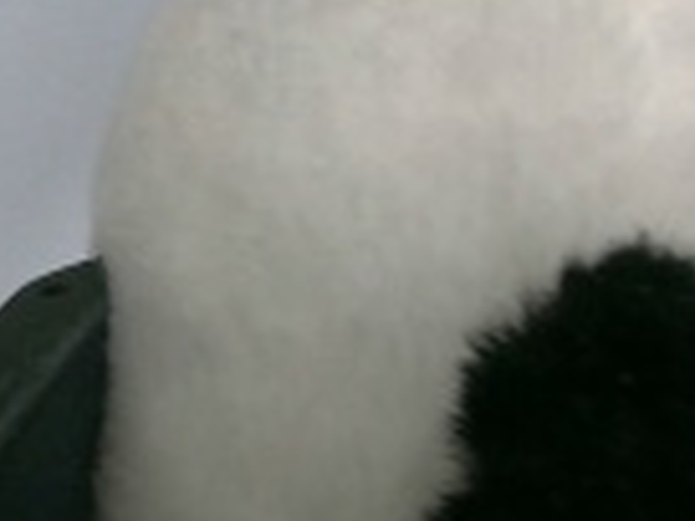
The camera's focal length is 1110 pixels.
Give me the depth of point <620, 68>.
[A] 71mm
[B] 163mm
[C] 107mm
[A]
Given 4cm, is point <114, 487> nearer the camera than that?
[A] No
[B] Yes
[A]
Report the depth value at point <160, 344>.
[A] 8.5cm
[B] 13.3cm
[A]
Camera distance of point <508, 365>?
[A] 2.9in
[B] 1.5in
[A]
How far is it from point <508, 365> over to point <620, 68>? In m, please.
0.021m
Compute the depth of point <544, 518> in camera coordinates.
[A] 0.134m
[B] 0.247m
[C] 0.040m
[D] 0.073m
[D]
